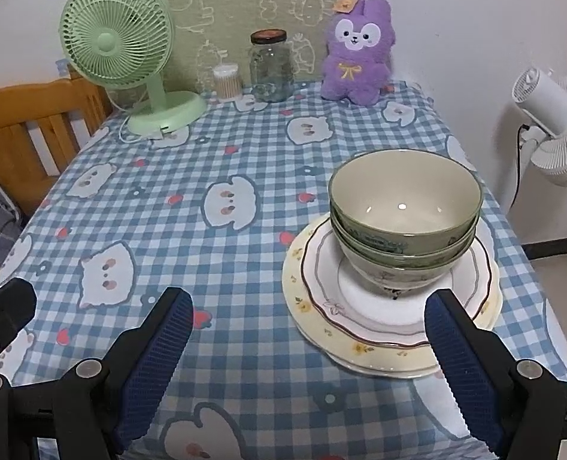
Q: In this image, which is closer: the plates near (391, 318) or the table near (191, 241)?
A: plates
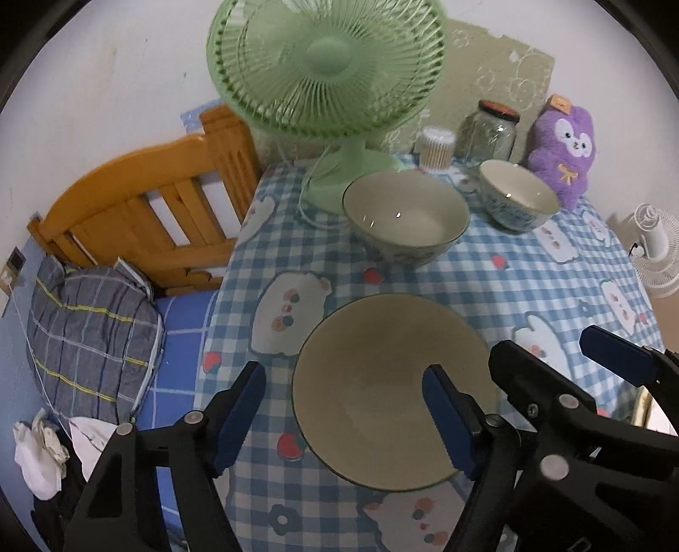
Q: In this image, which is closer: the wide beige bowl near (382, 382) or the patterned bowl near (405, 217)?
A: wide beige bowl
